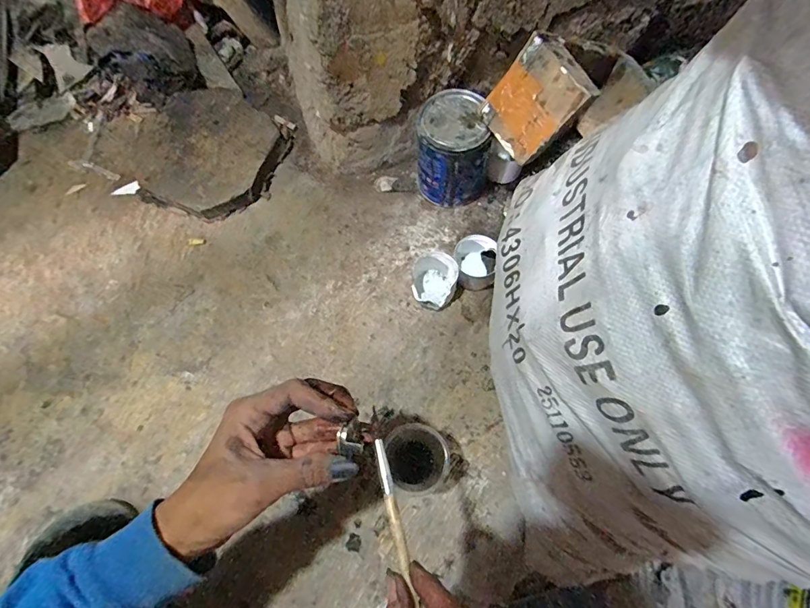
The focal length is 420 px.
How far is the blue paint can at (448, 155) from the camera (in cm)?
61.6
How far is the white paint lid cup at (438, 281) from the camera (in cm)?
59.0
